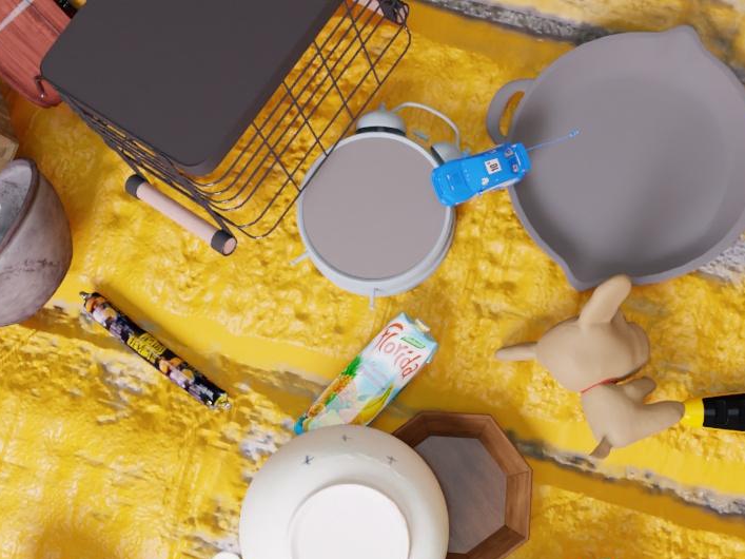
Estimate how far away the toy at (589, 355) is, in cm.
69.8
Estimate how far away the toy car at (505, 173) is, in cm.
70.0
